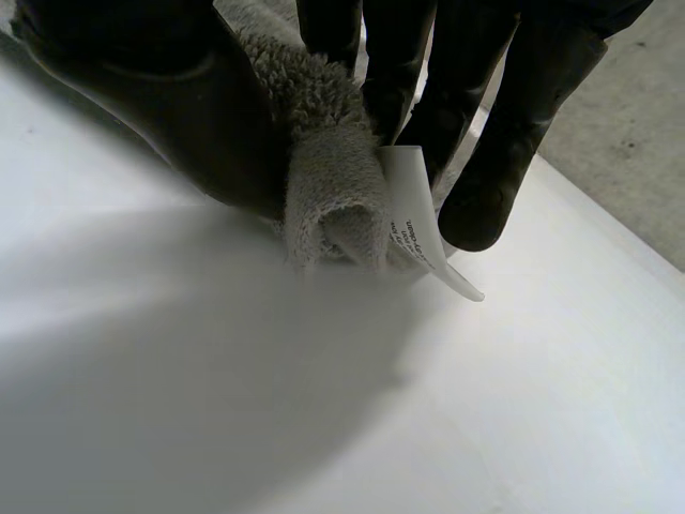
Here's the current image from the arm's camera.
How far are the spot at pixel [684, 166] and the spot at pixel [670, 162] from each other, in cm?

around 1.5 cm

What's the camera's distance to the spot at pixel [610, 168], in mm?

around 546 mm

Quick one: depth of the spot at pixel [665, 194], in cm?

around 51.5 cm

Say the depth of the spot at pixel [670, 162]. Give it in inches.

around 20.0 in

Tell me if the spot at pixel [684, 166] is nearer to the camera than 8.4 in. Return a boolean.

false

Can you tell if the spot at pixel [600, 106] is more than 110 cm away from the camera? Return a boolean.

false

